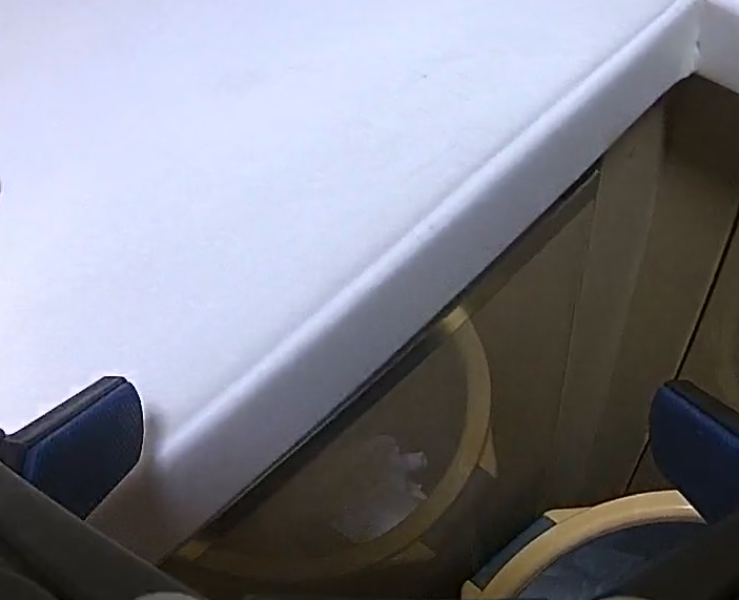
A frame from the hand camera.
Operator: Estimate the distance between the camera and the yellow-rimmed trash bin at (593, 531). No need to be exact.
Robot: 49 centimetres.
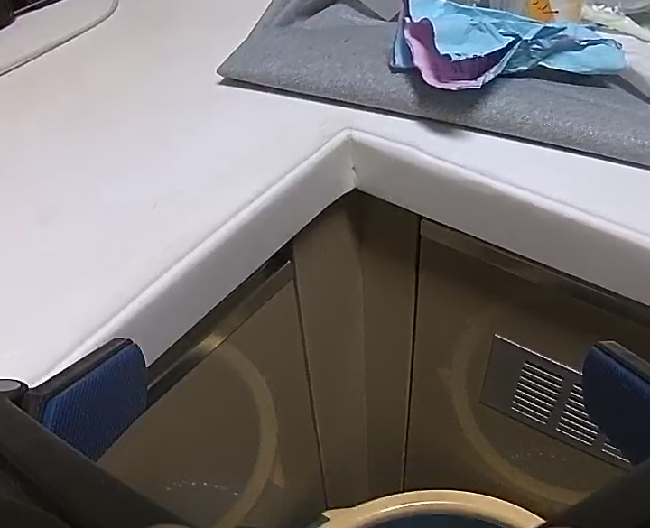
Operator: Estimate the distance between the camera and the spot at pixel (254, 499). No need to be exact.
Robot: 49 centimetres.
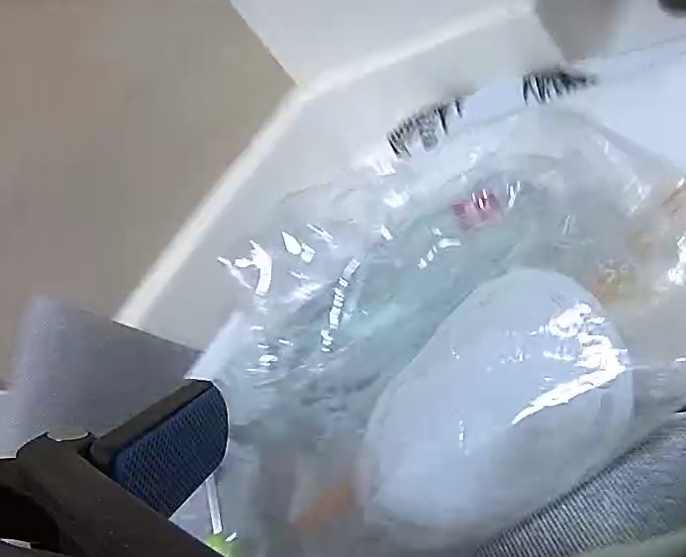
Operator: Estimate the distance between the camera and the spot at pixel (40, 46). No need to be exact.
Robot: 31 centimetres.
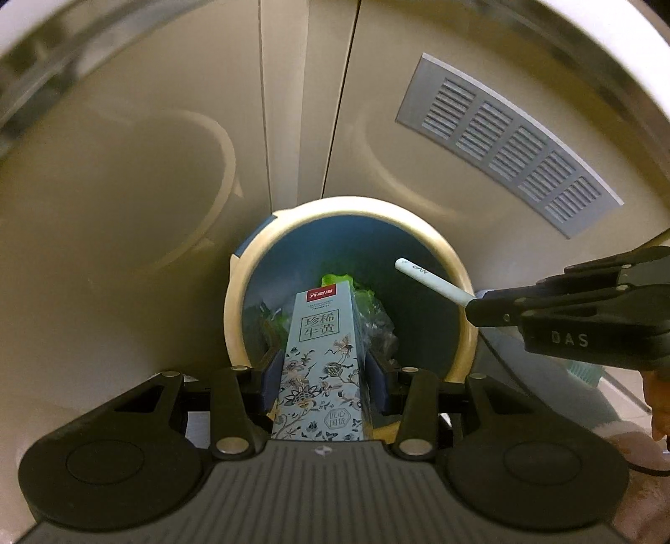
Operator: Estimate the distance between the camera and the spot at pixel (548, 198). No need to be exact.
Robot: 25 centimetres.
